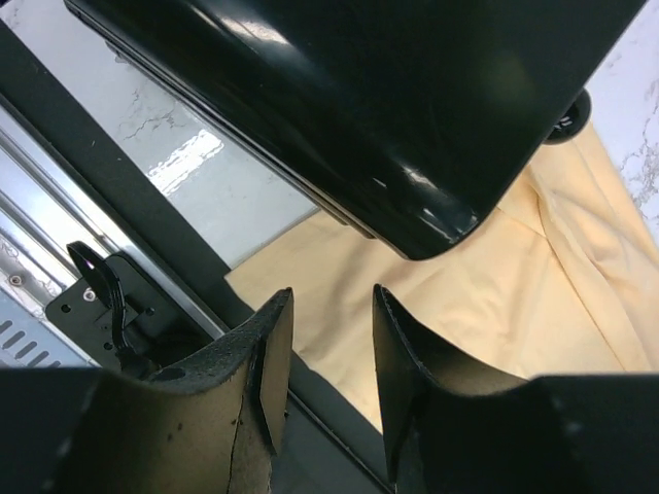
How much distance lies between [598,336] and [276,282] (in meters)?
0.342

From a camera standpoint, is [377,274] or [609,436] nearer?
[609,436]

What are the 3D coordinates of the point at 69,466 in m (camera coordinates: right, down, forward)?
(-0.020, 0.017, 0.030)

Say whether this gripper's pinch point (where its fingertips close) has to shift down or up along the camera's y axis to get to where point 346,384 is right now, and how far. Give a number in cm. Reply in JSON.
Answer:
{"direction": "down", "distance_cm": 10.3}

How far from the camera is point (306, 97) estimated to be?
0.434 ft

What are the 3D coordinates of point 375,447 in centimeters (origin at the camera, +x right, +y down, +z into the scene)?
(3.8, 19.0, 38.4)

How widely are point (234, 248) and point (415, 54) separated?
0.220 m

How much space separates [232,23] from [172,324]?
24.2cm

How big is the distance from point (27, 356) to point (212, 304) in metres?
0.137

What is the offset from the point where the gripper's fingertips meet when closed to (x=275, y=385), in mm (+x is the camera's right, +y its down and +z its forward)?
(-14, 17, -45)

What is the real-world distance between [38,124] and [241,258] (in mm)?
167

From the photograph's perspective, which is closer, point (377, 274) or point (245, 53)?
point (245, 53)

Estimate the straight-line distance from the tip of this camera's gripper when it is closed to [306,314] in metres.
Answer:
0.193

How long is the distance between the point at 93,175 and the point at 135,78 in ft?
0.247

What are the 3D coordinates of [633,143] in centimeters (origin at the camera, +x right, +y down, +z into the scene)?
(29.0, -10.2, 38.7)

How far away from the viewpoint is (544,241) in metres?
0.381

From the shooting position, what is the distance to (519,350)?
15.63 inches

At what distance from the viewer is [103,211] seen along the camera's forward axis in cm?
29.0

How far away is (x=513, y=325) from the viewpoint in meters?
0.390

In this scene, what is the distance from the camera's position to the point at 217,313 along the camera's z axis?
12.91 inches

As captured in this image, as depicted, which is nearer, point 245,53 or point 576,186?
point 245,53

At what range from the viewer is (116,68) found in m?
0.277

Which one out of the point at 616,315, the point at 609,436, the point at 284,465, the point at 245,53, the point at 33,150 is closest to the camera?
the point at 609,436

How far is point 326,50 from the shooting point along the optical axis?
13.1 centimetres

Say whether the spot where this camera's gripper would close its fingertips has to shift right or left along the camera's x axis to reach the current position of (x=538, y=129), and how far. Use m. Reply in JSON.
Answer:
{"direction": "right", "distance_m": 0.078}

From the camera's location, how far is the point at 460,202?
0.489 ft

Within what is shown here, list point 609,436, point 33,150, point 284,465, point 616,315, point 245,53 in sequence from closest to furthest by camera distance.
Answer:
point 609,436, point 245,53, point 33,150, point 284,465, point 616,315
